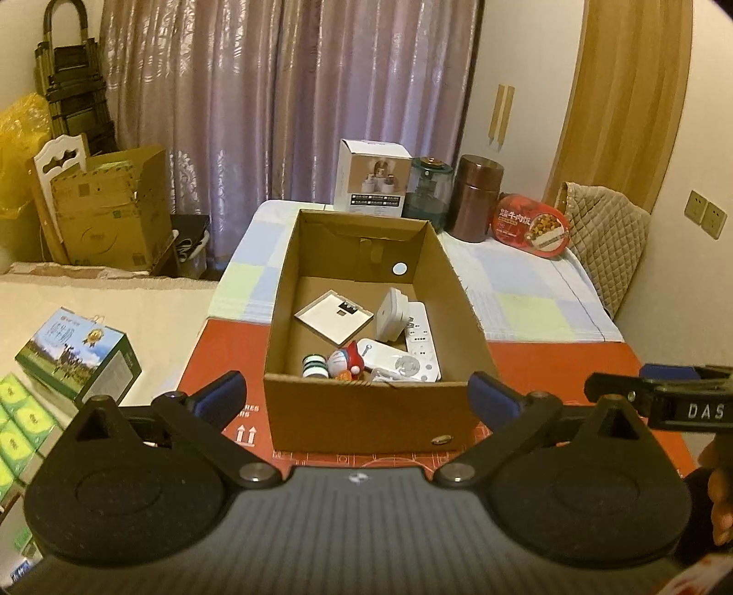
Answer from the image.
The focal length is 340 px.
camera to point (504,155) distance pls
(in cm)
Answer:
106.4 cm.
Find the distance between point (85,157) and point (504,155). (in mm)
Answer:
1640 mm.
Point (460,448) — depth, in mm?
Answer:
355 mm.
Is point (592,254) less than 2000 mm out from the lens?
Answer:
Yes.
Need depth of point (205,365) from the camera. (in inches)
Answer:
16.3 in.
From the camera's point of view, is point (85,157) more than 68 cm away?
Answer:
Yes.
